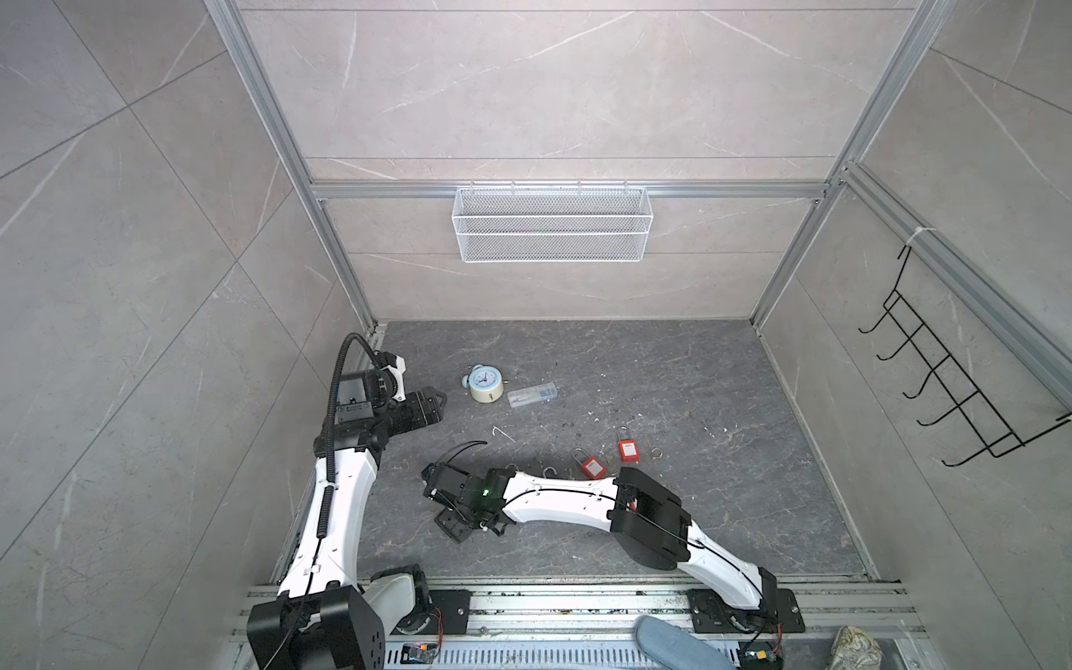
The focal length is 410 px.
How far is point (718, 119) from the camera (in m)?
0.840
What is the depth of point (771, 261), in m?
1.107
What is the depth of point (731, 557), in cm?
62.0
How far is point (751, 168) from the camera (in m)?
0.922
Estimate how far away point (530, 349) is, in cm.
116.8
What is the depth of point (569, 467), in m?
0.934
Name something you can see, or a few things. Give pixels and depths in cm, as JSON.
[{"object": "white wire basket", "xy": [483, 234], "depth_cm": 101.2}]
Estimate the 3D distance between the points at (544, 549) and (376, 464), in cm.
42.9
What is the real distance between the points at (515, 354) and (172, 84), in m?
0.830
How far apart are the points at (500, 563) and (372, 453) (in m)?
0.408
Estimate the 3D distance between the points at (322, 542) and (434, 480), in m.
0.236
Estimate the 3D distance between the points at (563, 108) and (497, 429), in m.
0.718
